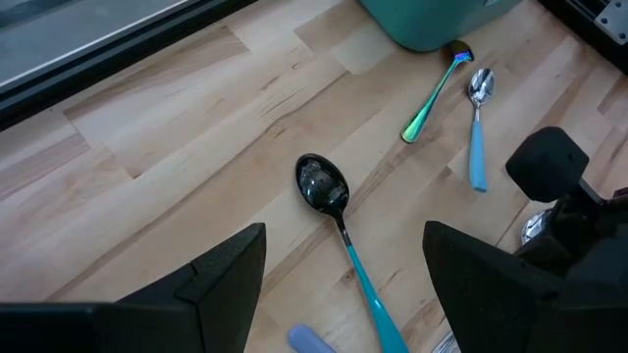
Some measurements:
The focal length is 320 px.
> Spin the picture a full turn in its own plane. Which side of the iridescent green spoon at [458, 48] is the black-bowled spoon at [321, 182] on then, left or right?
left
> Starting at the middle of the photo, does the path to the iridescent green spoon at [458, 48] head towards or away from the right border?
towards
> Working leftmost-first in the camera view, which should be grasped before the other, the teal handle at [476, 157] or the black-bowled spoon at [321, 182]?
the black-bowled spoon
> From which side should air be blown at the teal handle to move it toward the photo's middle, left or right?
right
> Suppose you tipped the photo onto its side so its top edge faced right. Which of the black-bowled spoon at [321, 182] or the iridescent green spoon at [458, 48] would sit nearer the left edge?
the black-bowled spoon
